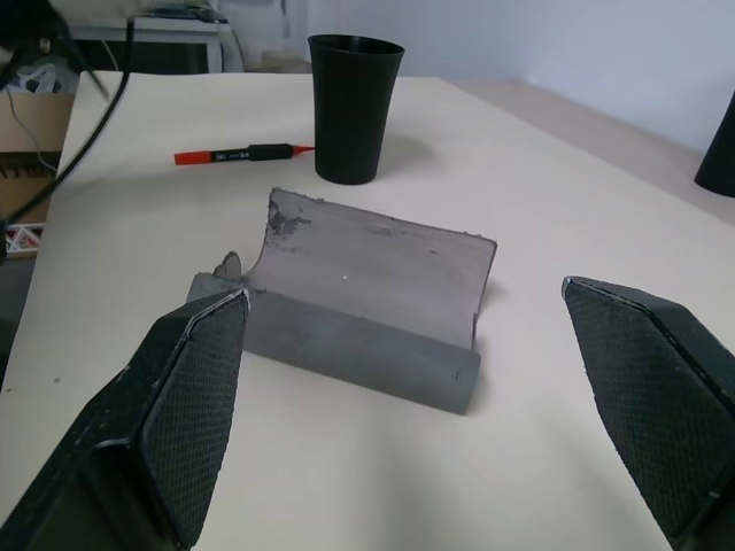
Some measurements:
Input: In this picture, how far from the camera is the spot at (480, 437)? Report lengths in millimetres.
Output: 209 millimeters
Input: Compare the depth of the spot at (372, 119) and the spot at (547, 83). Which is farther?
Output: the spot at (547, 83)
Input: Please tell me the depth of the spot at (481, 459) as seen from the camera. Report lengths in millimetres.
Output: 199 millimeters
Input: Of the two, the spot at (370, 108) and the spot at (330, 481), which is closest to the camera?
Output: the spot at (330, 481)
Input: Give the depth of the spot at (327, 529) relative to the camera. Report lengths in millimetres.
Output: 168 millimeters
